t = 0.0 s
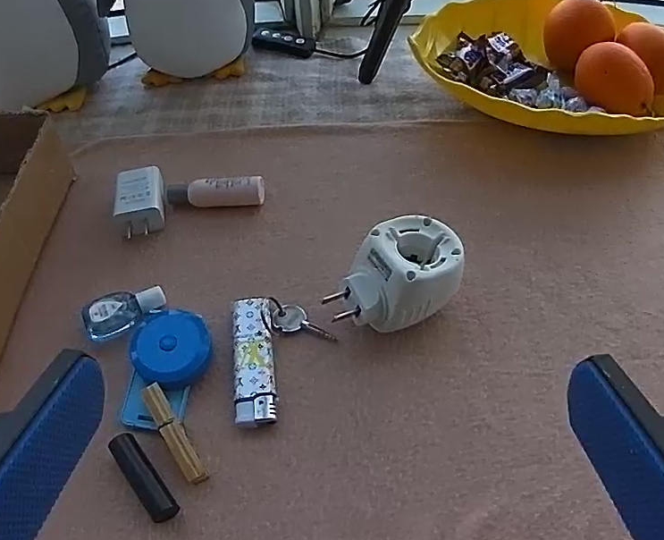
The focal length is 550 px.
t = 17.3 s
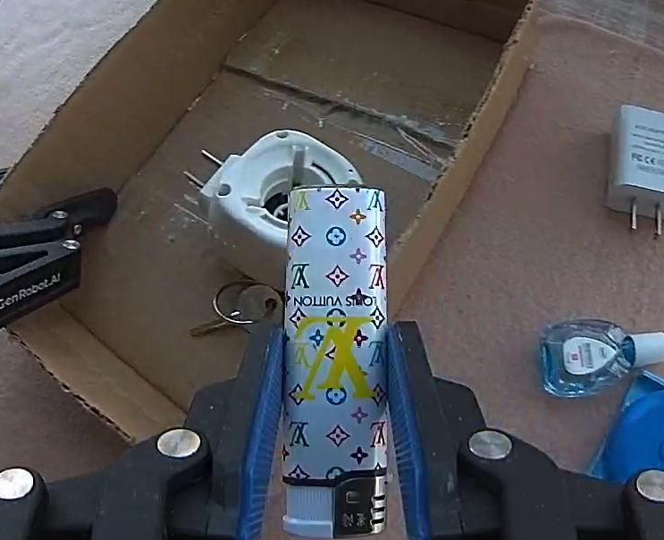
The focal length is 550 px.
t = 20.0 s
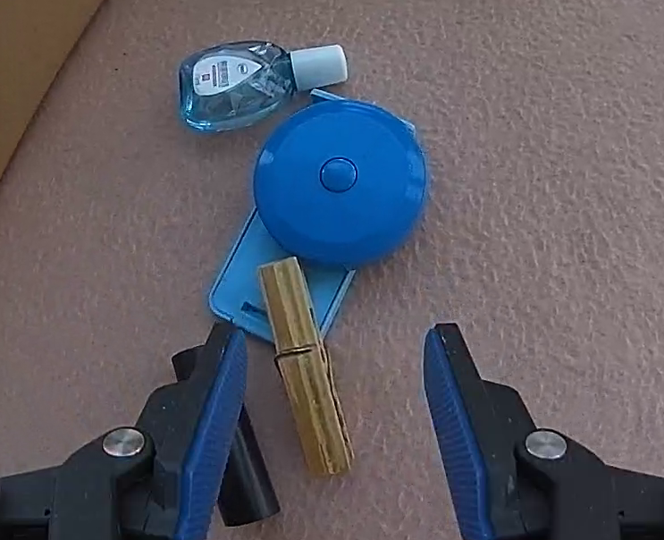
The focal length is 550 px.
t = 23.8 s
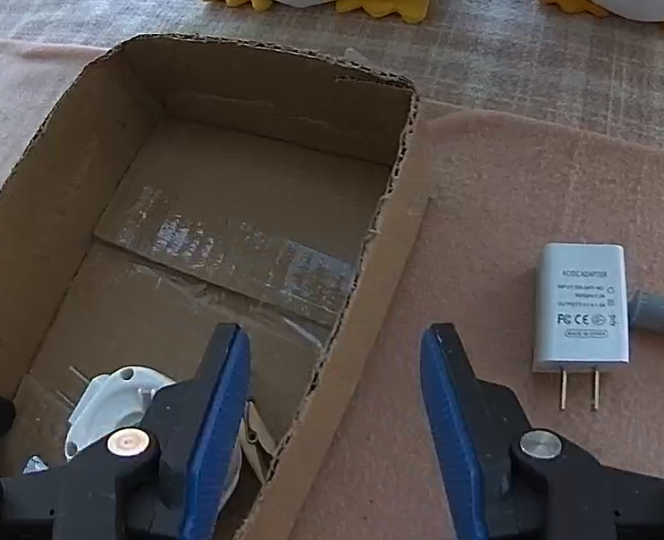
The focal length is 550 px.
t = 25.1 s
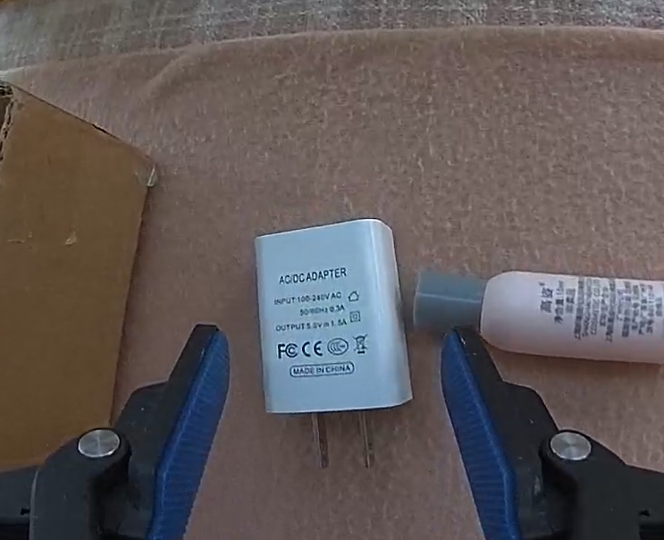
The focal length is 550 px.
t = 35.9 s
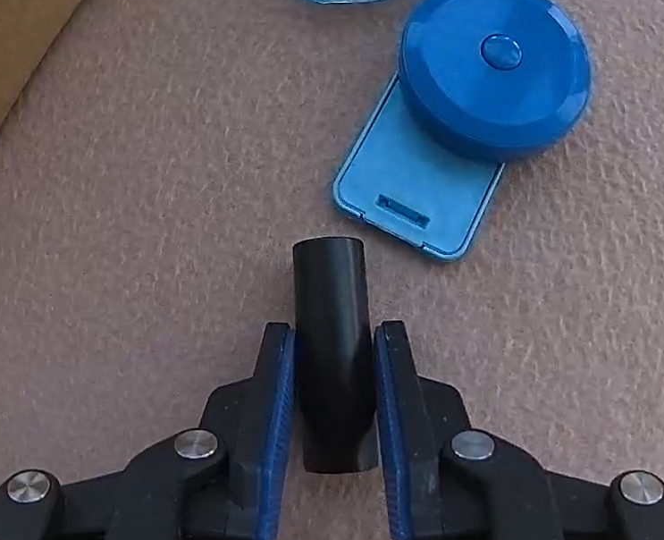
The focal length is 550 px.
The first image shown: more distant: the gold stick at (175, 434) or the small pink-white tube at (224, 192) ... The small pink-white tube.
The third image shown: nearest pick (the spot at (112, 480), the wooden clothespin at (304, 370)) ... The spot at (112, 480).
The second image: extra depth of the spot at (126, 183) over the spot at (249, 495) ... 0.202 m.
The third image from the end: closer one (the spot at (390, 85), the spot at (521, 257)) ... The spot at (390, 85).
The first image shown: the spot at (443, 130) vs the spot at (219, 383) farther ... The spot at (443, 130).
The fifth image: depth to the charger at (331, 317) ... 0.134 m.
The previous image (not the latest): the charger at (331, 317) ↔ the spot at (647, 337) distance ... 0.075 m.
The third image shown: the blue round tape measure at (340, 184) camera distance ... 0.151 m.
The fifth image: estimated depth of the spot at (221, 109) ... 0.178 m.
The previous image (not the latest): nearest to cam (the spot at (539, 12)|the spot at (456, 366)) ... The spot at (456, 366).
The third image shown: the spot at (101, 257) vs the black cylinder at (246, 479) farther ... The spot at (101, 257).
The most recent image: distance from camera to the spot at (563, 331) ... 0.128 m.
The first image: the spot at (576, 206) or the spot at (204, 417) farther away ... The spot at (576, 206).
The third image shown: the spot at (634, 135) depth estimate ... 0.161 m.
